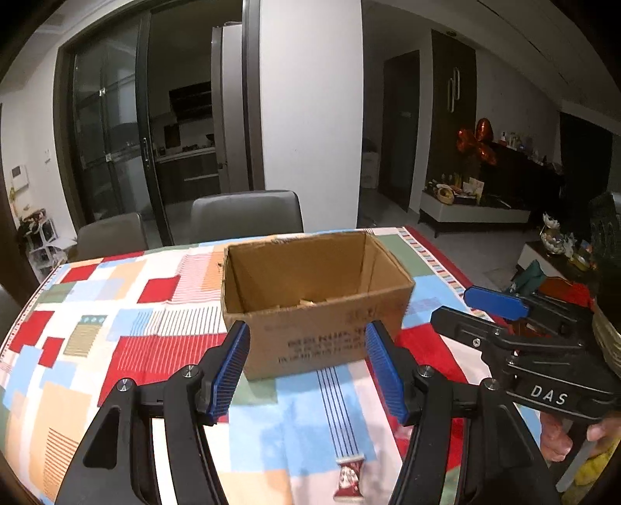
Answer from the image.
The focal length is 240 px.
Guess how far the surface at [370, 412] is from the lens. 27.8 cm.
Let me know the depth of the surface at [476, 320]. 11.2 cm.
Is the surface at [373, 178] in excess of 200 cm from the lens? Yes.
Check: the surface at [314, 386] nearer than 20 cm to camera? No.
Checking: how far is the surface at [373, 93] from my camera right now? 277.6 cm.
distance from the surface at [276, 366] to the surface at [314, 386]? 6.5 cm.
